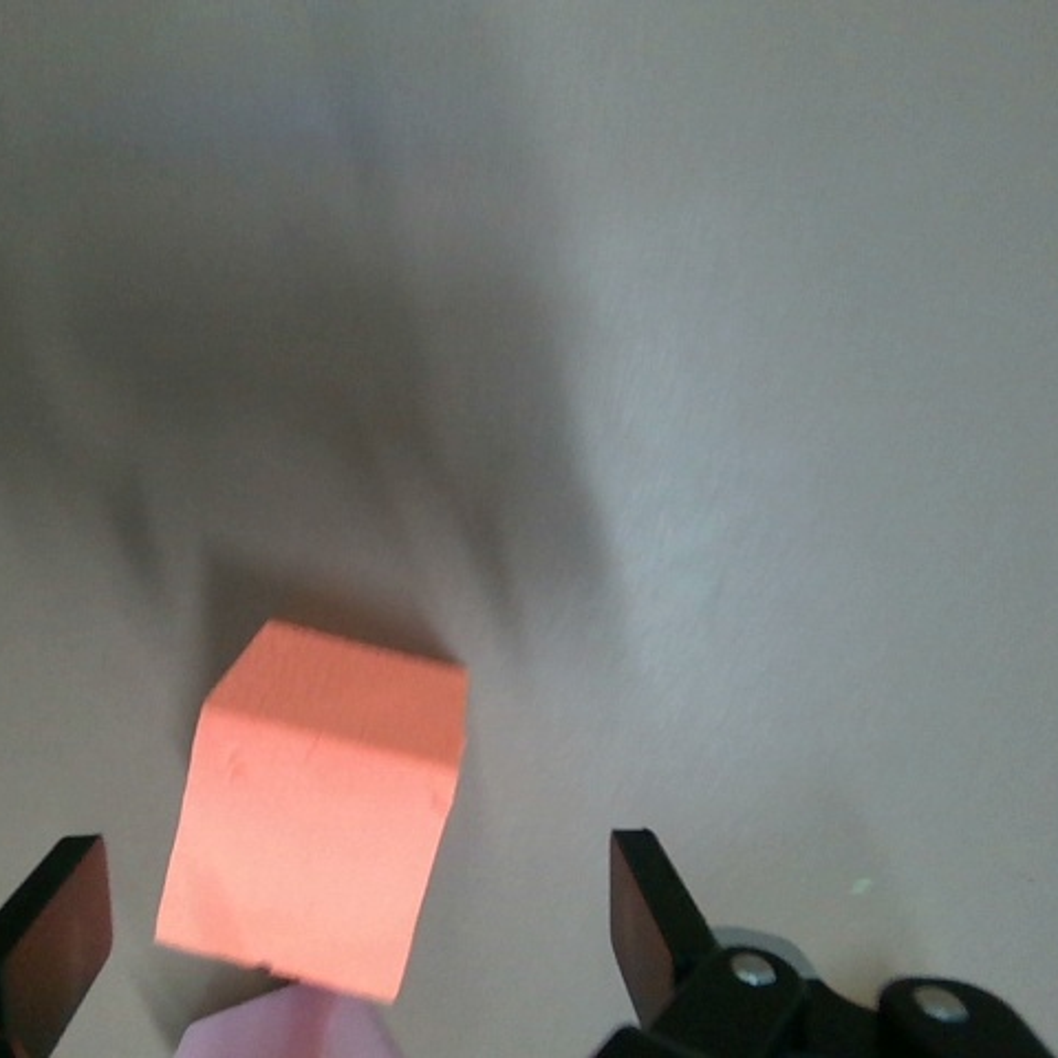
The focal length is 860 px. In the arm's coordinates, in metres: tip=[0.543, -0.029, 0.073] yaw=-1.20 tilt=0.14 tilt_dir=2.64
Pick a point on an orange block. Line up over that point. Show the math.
Orange block: at (331, 739)
Where the gripper would land: (376, 788)
Gap right in the picture ~ -0.010 m
Gap up in the picture ~ 0.010 m
Picture right, in the arm's axes = (cos(yaw), sin(yaw)) = (cos(-1.20), sin(-1.20)) = (0.362, -0.932)
Picture up, in the arm's axes = (-sin(yaw), cos(yaw)) = (0.932, 0.362)
Move = gap right * picture right + gap up * picture up = -0.010 * (0.362, -0.932) + 0.010 * (0.932, 0.362) = (0.006, 0.013) m
Goal = tip + move = (0.543, -0.029) + (0.006, 0.013) = (0.549, -0.016) m
Distance to move = sqrt(0.006**2 + 0.013**2) = 0.014 m
Lined up before the move (within 0.02 m)? 0.014 < 0.02, so yes
